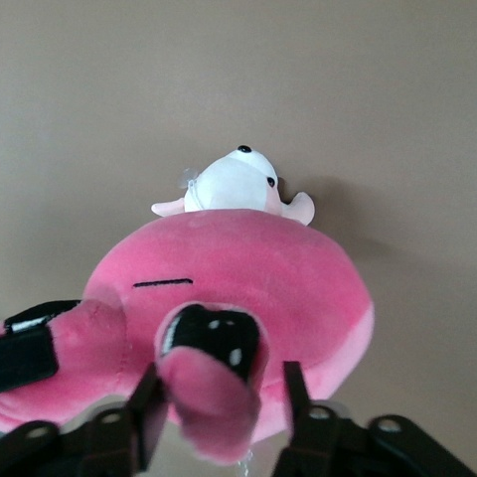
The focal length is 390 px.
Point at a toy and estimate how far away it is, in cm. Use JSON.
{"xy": [220, 295], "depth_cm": 19.5}
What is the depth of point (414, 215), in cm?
45.2
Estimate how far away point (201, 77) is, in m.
0.560
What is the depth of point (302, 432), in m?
0.106
